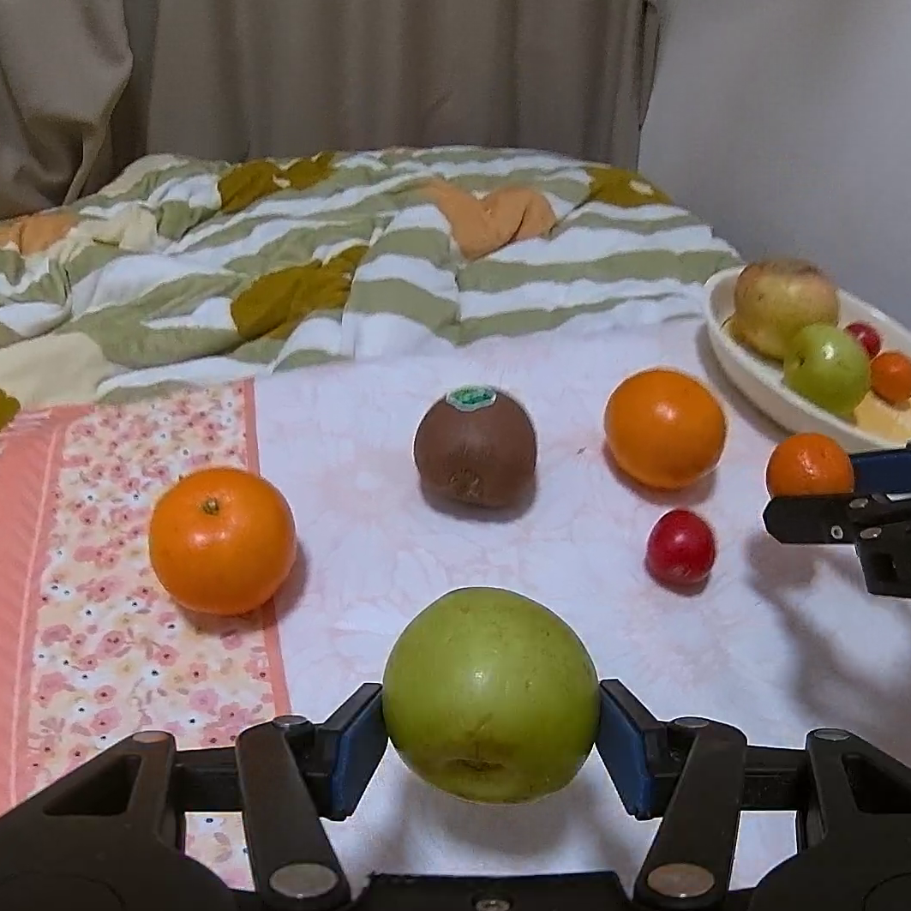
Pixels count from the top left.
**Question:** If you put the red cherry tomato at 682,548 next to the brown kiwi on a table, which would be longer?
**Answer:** The brown kiwi.

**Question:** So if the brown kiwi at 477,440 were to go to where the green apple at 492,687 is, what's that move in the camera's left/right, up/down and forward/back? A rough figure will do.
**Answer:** 1 centimetre right / 7 centimetres down / 13 centimetres back.

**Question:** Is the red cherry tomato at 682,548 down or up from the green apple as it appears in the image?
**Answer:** Up.

